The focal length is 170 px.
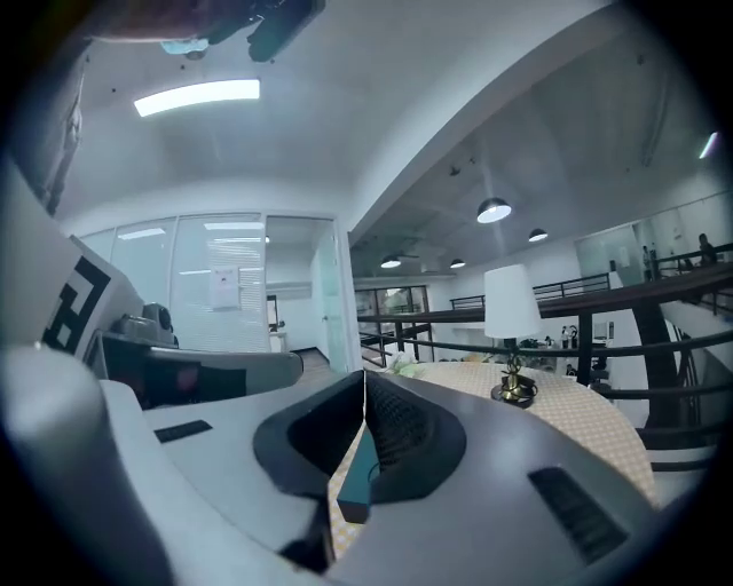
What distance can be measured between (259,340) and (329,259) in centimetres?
136.5

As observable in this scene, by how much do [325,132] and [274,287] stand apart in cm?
357.3

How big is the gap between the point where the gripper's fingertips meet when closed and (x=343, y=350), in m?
2.110

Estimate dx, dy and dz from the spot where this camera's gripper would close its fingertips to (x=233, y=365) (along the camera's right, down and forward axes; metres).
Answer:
(-0.072, -0.008, -0.026)

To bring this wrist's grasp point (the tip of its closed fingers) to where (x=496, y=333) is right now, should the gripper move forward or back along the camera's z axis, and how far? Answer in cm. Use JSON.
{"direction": "forward", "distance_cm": 25.8}

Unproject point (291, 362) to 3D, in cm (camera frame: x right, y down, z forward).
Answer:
(-5.8, 5.5, 11.6)

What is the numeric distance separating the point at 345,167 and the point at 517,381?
2919mm

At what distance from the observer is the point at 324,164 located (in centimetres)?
215.9

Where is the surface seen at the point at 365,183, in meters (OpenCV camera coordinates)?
(-0.033, -1.200, 1.781)

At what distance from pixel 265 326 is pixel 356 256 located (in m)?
3.581

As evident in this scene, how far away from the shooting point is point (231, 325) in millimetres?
1455

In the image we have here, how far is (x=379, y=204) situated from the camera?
1.658 m

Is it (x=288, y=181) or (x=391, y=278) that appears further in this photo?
(x=391, y=278)

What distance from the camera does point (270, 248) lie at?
3.975 m

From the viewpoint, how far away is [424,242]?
16.730ft

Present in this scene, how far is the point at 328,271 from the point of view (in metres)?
2.419

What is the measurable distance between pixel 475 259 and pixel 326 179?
5062mm

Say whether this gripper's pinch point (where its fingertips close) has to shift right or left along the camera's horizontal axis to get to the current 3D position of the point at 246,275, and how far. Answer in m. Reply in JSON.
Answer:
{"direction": "left", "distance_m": 1.287}

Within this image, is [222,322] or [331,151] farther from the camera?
[331,151]

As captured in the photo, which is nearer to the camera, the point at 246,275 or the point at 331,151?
the point at 246,275

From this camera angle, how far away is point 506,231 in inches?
159.44

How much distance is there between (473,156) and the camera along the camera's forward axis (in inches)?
81.27

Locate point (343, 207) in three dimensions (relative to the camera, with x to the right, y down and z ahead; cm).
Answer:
(-35.1, -111.0, 220.6)

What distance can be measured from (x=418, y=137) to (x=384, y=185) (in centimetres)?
53.0

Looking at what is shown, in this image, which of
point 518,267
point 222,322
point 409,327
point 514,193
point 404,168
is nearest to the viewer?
point 518,267

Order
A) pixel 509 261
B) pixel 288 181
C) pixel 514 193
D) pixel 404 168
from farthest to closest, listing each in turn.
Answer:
1. pixel 509 261
2. pixel 514 193
3. pixel 288 181
4. pixel 404 168

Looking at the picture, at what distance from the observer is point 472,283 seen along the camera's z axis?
5.386m
